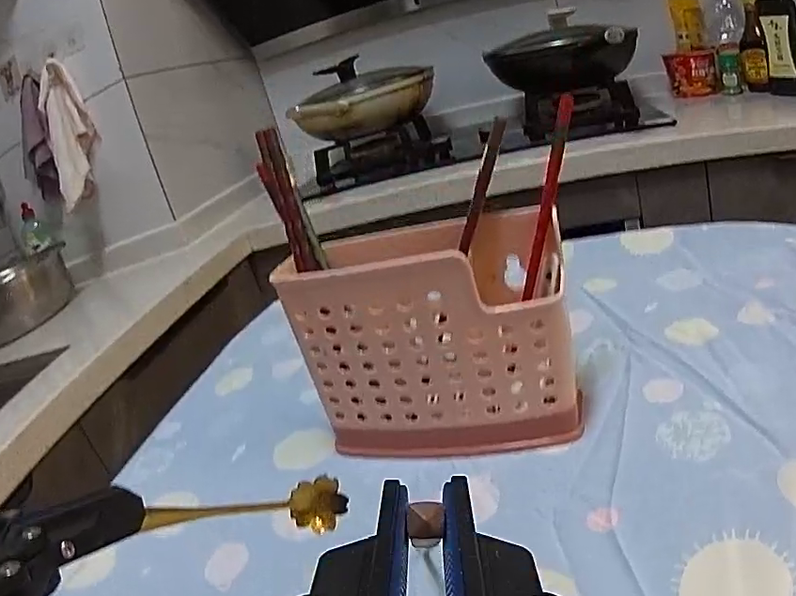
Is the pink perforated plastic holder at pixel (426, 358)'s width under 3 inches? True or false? false
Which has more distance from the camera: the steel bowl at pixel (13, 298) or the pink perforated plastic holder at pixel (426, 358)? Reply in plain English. Looks like the steel bowl.
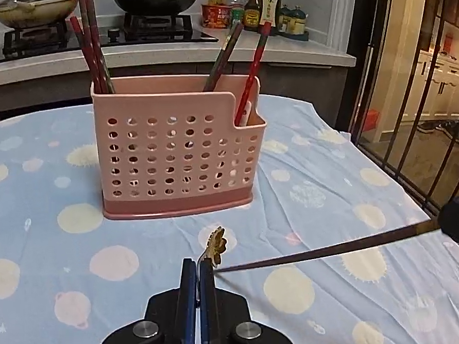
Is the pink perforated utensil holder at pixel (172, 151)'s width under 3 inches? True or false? false
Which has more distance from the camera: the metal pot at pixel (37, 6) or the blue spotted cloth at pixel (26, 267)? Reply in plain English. Looks like the metal pot.
